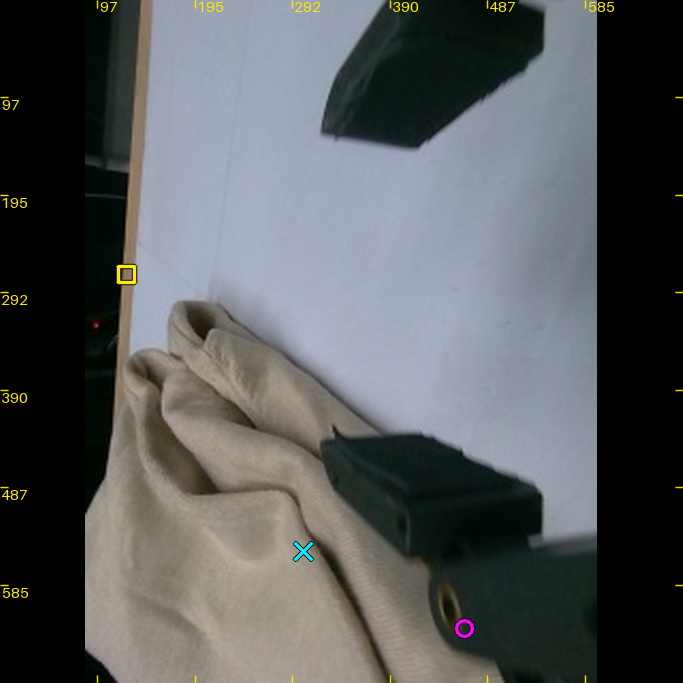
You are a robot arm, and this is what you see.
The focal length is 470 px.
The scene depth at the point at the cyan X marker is 7.9 inches.
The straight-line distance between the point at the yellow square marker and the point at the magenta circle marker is 20.0 inches.
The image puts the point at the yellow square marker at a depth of 19.5 inches.
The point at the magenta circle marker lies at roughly 2.5 inches from the camera.
